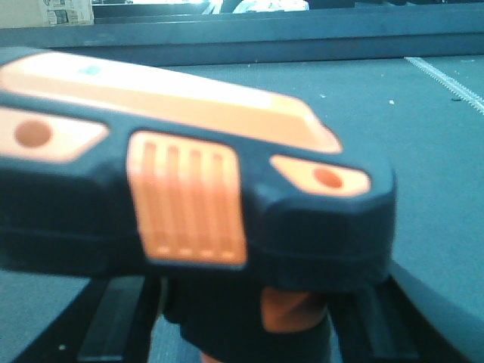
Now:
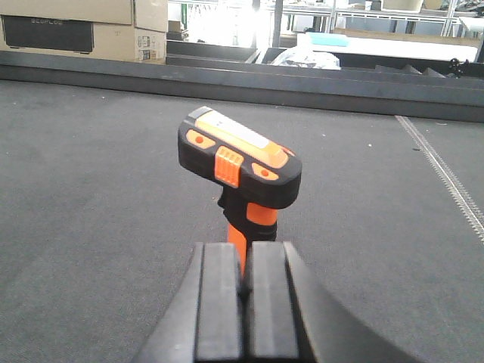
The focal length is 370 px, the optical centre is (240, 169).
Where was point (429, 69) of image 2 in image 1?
[408, 3]
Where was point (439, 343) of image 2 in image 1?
out of view
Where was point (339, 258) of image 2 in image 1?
hidden
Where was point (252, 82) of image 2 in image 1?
[210, 35]
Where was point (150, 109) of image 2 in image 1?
hidden
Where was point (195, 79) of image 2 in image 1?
[131, 40]
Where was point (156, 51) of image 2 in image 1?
[77, 12]
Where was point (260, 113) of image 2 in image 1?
[228, 76]
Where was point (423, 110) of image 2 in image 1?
[441, 45]
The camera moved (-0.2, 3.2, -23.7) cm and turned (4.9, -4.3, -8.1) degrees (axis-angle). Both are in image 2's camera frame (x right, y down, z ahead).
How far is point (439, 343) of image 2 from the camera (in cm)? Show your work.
Same point in image 1: out of view, so can't triangulate
Depth by eye ≈ 34.6 cm
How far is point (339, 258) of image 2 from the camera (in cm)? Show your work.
Same point in image 1: hidden, so can't triangulate
Depth by eye ≈ 44.6 cm
